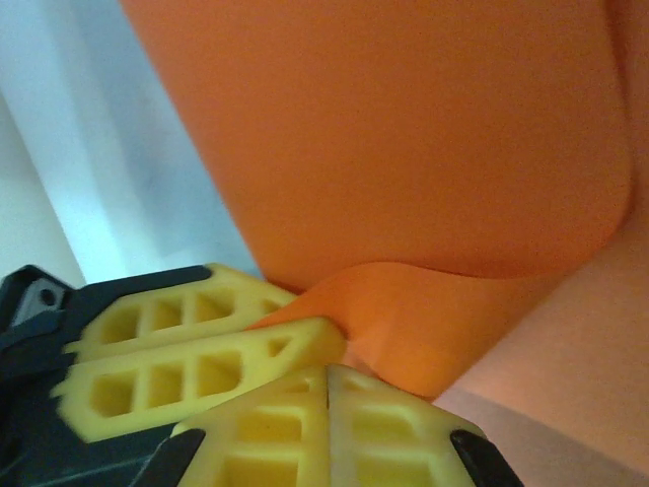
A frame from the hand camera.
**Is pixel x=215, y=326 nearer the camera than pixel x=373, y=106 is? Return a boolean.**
False

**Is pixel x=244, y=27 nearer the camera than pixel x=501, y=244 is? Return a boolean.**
False

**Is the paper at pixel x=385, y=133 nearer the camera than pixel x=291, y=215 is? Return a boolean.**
True

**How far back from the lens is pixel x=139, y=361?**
About 3.6 inches.

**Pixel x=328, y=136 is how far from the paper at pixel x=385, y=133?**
Approximately 0.6 inches.

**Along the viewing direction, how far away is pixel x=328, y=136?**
Estimated at 3.4 inches.

